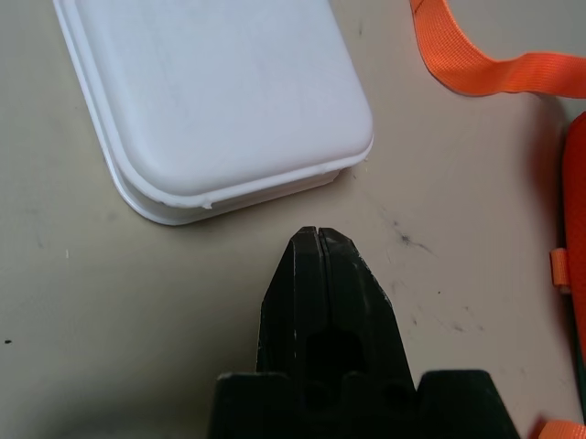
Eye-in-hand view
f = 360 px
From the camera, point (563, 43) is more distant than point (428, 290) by 11.5 centimetres.
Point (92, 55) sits 9.7 centimetres from the camera.
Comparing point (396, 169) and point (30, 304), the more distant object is point (396, 169).
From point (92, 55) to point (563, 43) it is 33.3 centimetres.
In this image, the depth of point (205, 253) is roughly 11.5 centimetres.
